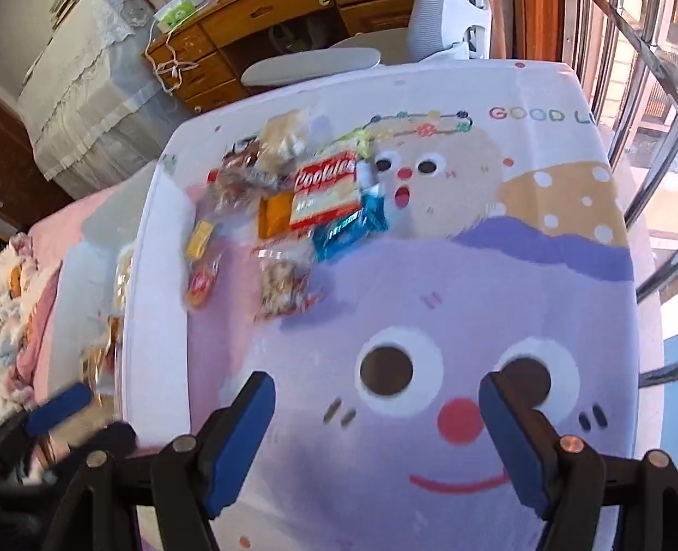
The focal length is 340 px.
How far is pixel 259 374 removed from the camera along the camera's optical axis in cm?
11.4

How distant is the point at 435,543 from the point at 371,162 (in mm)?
339

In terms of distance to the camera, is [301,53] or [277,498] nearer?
[277,498]

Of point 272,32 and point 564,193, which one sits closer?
point 564,193

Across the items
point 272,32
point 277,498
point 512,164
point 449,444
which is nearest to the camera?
point 449,444

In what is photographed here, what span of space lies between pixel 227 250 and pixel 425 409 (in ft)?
0.85

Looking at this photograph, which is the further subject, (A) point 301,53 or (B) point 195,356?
(A) point 301,53

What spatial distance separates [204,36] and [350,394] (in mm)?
1311

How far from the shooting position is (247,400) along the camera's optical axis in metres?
0.10

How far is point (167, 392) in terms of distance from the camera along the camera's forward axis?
0.27m

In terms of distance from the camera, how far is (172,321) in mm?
313

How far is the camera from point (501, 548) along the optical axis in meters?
0.15

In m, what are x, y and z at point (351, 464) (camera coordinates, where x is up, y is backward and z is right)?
(-0.142, -0.223, 0.006)

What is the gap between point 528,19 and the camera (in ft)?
1.58

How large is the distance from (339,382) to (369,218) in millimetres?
132

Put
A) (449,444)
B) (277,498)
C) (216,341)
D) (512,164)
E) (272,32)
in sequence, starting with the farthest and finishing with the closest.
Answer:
(272,32)
(216,341)
(512,164)
(277,498)
(449,444)

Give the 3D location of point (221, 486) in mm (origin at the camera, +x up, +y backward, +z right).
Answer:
(-53, -69, -32)

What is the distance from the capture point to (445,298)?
0.801 feet

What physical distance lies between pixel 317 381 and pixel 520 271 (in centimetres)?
18.2

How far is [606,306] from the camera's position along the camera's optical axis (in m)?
0.19

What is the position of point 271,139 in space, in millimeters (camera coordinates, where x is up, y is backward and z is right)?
(152, -350, -78)

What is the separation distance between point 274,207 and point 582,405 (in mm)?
320

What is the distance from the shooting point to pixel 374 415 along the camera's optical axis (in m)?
0.23
